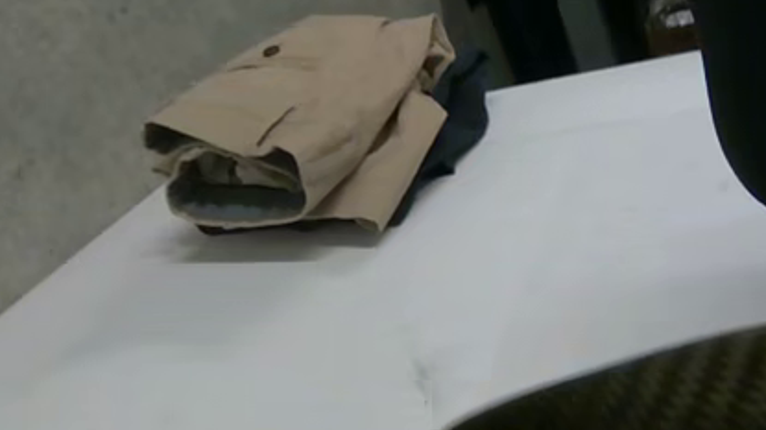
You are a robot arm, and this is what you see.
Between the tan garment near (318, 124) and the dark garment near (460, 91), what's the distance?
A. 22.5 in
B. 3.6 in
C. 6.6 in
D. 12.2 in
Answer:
C.
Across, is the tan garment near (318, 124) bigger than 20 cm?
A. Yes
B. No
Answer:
A.
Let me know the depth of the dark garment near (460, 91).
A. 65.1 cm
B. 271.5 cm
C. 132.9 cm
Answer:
A.
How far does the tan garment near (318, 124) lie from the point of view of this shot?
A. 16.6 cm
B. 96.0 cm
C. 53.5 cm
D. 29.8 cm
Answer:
C.
